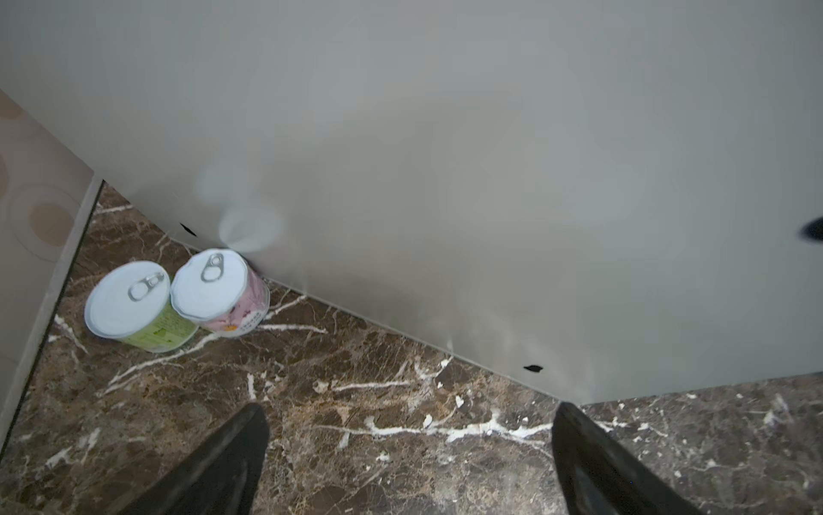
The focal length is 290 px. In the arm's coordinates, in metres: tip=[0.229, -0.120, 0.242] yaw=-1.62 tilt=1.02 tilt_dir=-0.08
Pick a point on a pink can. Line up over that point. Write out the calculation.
Pink can: at (217, 290)
Spot straight below the gripper: (391, 440)
Gap right in the image ≈ -0.182 m
Gap up in the image ≈ 0.124 m
Image right, in the arm's axes = (cos(yaw), sin(yaw)) = (cos(-1.62), sin(-1.62)) = (-0.049, -0.999)
Image up, in the arm's axes = (-sin(yaw), cos(yaw)) = (0.999, -0.049)
Move = gap right × image right + gap up × image up = -0.182 × (-0.049, -0.999) + 0.124 × (0.999, -0.049) = (0.133, 0.176) m
Target = tip + move = (0.229, -0.120) + (0.133, 0.176) = (0.362, 0.056) m
Distance to move = √(0.133² + 0.176²) = 0.221 m
Lined up before moving (within 0.02 m)? 0.221 ≥ 0.02, so no
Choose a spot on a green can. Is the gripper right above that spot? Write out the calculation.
Green can: at (133, 307)
Spot straight below the gripper: (391, 440)
Gap right in the image ≈ -0.259 m
Gap up in the image ≈ 0.106 m
Image right, in the arm's axes = (cos(yaw), sin(yaw)) = (cos(-1.62), sin(-1.62)) = (-0.049, -0.999)
Image up, in the arm's axes = (-sin(yaw), cos(yaw)) = (0.999, -0.049)
Move = gap right × image right + gap up × image up = -0.259 × (-0.049, -0.999) + 0.106 × (0.999, -0.049) = (0.119, 0.254) m
Target = tip + move = (0.229, -0.120) + (0.119, 0.254) = (0.348, 0.134) m
Distance to move = √(0.119² + 0.254²) = 0.280 m
Lined up (within 0.02 m)? 0.280 ≥ 0.02, so no
